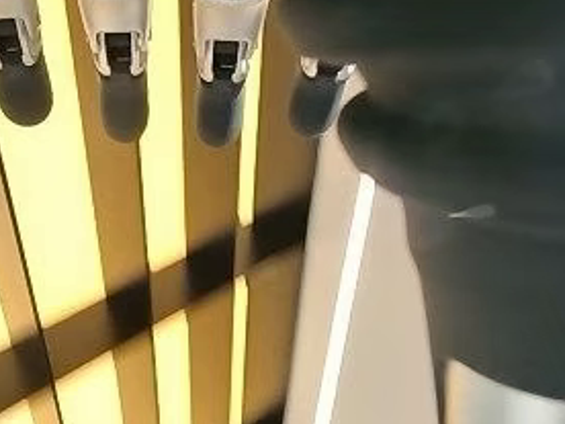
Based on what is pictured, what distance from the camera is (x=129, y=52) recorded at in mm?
167

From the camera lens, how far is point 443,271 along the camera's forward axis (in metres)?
0.083

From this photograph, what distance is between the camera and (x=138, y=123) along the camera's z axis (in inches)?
7.50

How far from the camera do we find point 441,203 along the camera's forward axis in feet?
0.248

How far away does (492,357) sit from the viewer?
0.086 meters

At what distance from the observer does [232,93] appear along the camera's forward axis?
18.3 cm

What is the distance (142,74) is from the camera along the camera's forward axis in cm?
17.6

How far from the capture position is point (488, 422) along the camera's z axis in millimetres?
93

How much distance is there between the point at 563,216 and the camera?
0.070 metres
